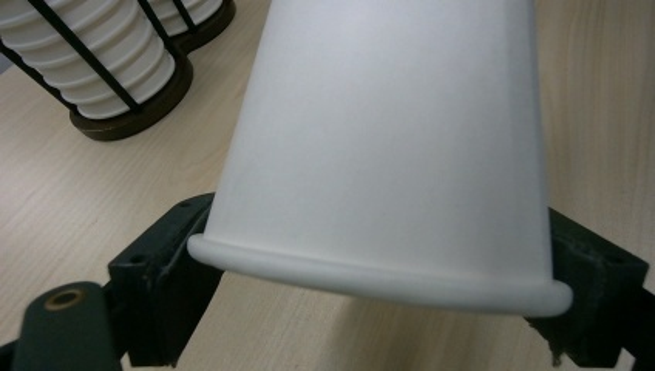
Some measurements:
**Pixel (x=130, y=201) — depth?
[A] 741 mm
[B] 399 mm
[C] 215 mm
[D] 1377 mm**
[C] 215 mm

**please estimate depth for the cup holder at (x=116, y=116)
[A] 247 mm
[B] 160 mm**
[A] 247 mm

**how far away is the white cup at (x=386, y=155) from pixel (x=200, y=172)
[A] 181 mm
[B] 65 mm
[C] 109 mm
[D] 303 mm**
[A] 181 mm

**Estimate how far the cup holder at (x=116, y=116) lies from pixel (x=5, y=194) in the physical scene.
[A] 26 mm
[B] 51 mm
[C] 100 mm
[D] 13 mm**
[C] 100 mm

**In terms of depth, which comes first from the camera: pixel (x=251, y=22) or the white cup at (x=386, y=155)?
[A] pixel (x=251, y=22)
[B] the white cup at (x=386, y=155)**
[B] the white cup at (x=386, y=155)

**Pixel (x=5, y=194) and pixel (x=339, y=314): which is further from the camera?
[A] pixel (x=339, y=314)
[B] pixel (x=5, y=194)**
[B] pixel (x=5, y=194)

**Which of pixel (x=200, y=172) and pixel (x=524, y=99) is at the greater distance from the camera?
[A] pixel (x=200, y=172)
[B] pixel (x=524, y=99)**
[A] pixel (x=200, y=172)

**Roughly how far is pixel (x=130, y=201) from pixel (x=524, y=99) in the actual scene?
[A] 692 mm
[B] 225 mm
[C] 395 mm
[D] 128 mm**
[B] 225 mm

